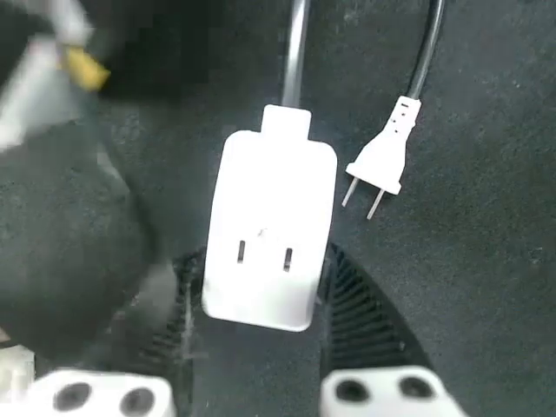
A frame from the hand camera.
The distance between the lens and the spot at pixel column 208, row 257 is 12.2 centimetres.
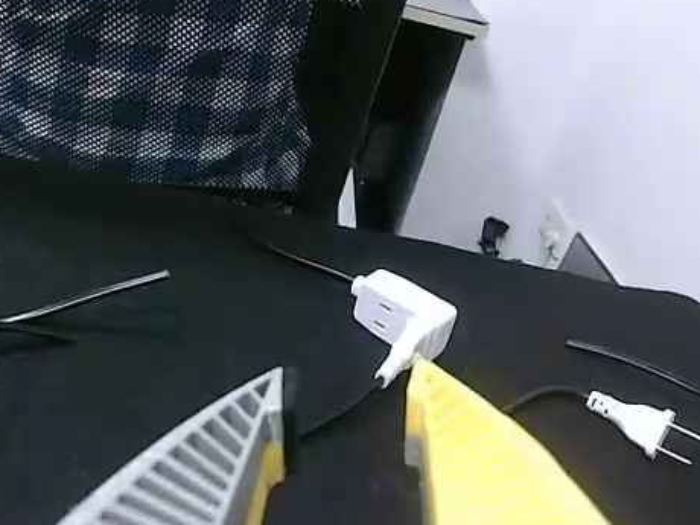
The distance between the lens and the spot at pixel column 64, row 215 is 36.6 centimetres.
